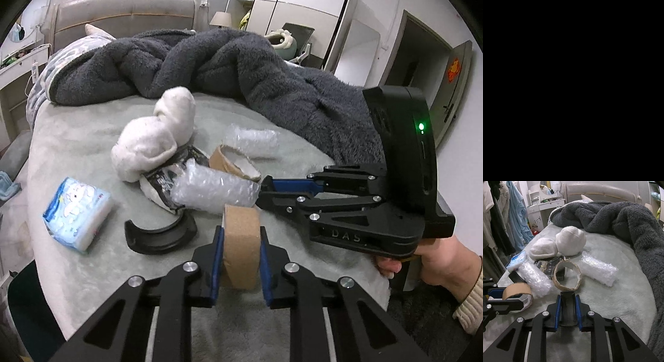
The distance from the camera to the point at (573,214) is 0.33 m.
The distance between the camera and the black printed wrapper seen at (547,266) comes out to 0.16 m.
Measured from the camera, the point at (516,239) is 0.94 m away.
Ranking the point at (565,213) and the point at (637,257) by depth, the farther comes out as the point at (565,213).
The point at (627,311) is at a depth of 0.10 m.
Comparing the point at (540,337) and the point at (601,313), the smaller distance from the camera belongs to the point at (540,337).
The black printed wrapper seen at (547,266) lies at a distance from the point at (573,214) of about 0.30 m.
